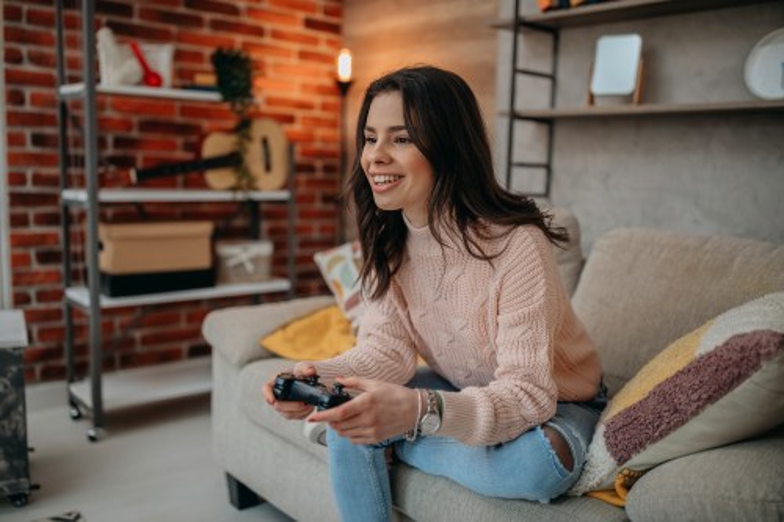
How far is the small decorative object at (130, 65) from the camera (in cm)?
266.0
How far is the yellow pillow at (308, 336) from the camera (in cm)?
217.5
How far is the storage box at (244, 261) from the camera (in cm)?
302.9
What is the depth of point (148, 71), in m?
2.721
